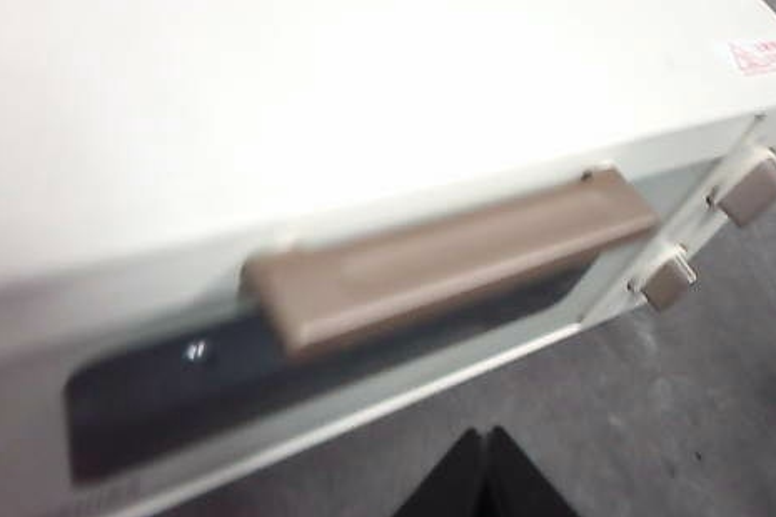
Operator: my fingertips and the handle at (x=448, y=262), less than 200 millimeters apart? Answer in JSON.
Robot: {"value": true}
